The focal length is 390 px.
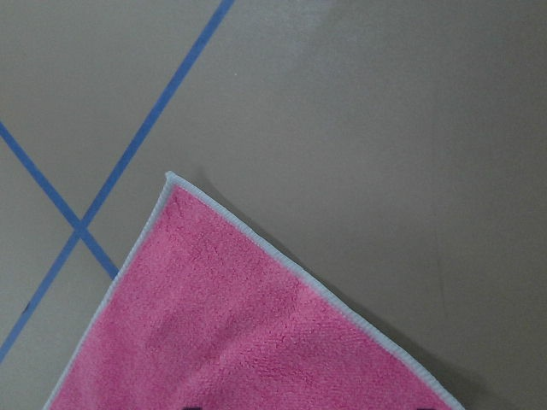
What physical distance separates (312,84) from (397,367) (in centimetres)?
17.7

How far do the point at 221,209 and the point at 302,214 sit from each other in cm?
5.8

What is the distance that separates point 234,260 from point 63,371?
19.1 centimetres

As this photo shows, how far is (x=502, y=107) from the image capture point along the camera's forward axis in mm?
209

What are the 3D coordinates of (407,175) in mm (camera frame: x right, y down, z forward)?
(77, -16, 226)

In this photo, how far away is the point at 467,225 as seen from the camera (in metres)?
0.21

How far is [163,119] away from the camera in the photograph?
30.8cm

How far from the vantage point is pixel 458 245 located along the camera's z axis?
0.21 metres

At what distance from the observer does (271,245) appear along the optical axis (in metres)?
0.26

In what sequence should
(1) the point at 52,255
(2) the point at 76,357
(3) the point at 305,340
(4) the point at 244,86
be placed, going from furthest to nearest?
(1) the point at 52,255 → (2) the point at 76,357 → (4) the point at 244,86 → (3) the point at 305,340

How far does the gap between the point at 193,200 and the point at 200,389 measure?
0.13 m

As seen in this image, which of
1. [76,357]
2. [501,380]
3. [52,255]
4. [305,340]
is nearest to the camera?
[501,380]

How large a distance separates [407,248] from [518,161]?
0.07m

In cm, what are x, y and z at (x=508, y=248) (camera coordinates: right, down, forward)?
(12.1, 2.3, 20.2)

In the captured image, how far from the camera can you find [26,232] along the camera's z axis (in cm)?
36.5

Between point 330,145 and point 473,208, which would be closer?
point 473,208

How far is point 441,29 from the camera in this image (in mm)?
226

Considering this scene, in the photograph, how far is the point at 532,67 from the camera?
20.5cm

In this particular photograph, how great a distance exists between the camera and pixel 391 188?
9.04 inches

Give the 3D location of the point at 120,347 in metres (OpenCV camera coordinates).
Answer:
(-0.117, 0.109, 0.299)

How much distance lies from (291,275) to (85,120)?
23.4 centimetres

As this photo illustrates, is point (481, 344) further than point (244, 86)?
No

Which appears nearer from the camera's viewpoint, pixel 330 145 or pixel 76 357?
pixel 330 145
